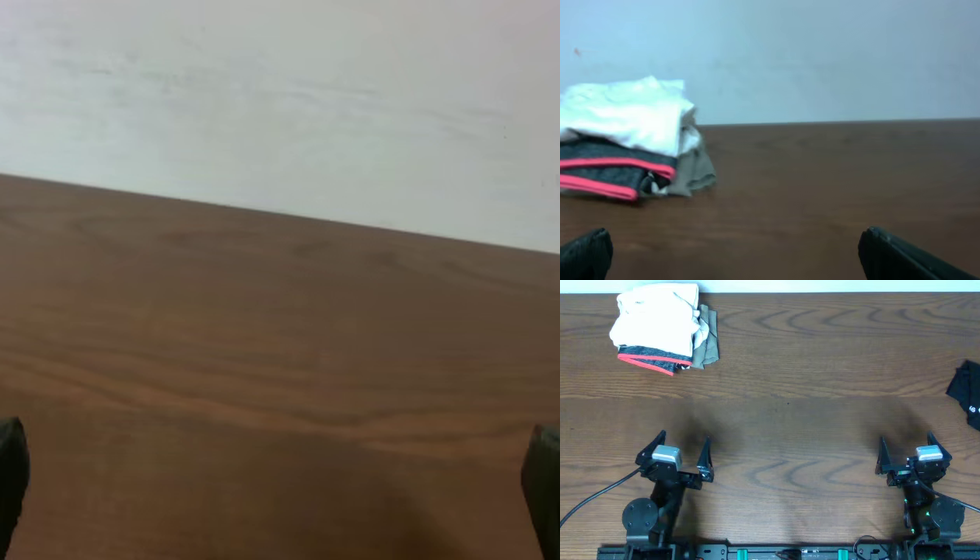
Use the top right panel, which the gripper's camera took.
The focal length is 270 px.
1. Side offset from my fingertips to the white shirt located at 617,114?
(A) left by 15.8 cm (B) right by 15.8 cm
A
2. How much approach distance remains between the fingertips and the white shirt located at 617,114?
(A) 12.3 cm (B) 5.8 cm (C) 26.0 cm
C
